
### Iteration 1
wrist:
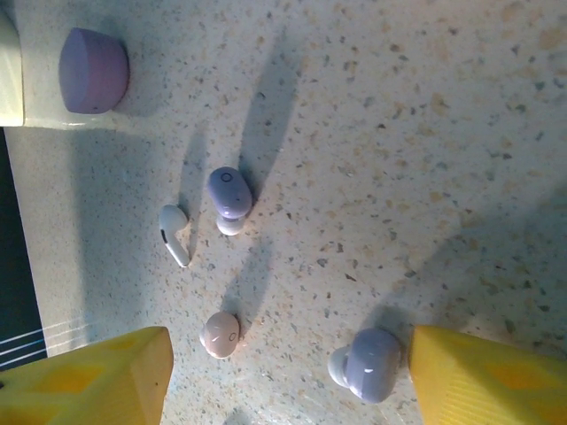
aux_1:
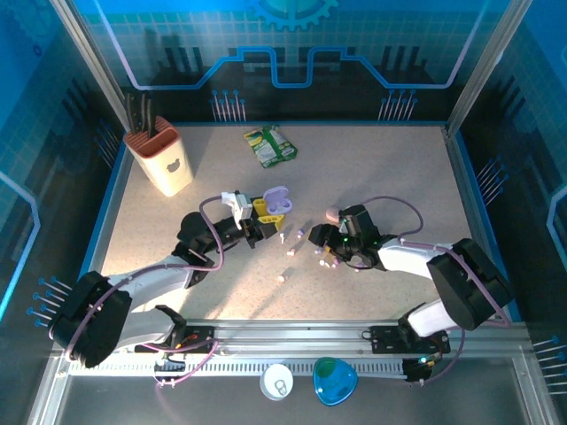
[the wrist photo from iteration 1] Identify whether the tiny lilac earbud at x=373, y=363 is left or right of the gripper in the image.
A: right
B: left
A

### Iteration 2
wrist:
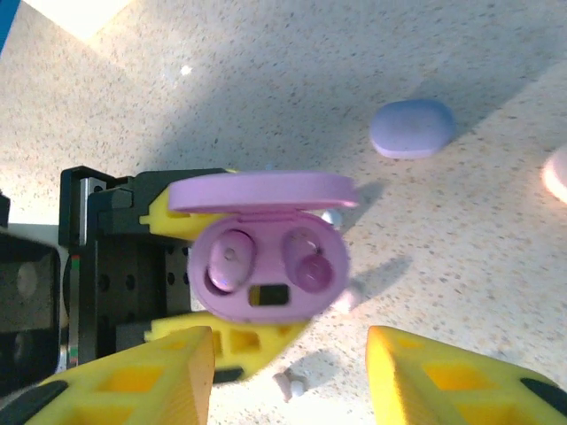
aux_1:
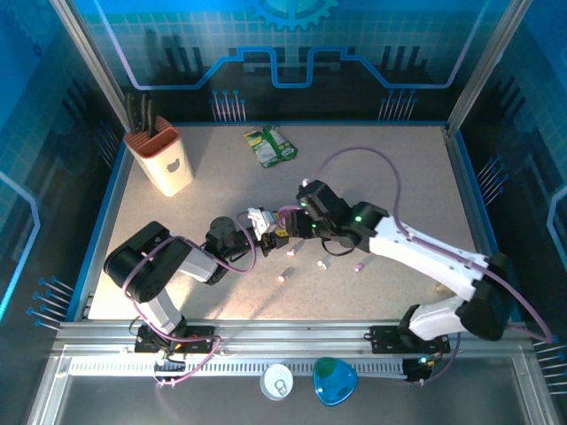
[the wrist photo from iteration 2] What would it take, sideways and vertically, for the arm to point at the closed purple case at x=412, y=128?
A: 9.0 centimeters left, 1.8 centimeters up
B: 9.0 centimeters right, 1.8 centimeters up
B
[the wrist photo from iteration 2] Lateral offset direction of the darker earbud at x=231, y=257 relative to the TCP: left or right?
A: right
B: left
B
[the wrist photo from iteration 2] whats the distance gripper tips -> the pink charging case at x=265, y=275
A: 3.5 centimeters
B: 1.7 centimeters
A
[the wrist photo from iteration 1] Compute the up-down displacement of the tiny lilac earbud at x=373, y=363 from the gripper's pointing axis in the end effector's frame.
0.8 centimeters down
